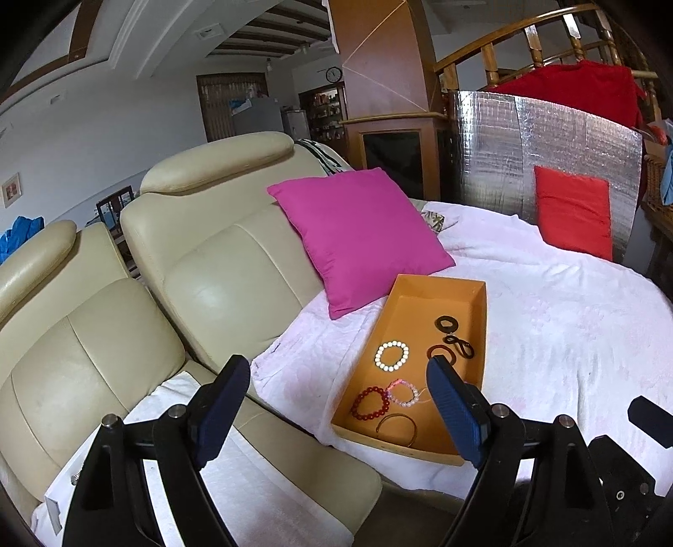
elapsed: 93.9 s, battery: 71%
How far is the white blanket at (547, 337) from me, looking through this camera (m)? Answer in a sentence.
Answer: Its depth is about 0.396 m.
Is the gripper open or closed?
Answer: open
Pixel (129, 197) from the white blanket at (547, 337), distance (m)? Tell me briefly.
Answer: About 2.849 m.
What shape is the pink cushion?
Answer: roughly square
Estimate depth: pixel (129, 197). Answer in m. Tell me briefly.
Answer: Looks like 1.712 m.
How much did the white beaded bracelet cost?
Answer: I can't tell its price from a photo.
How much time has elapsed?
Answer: The elapsed time is 93.9 s.
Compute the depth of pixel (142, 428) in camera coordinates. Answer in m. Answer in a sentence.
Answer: Pixel (142, 428) sits about 0.061 m away.
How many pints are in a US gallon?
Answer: There are 8 pints in a US gallon.
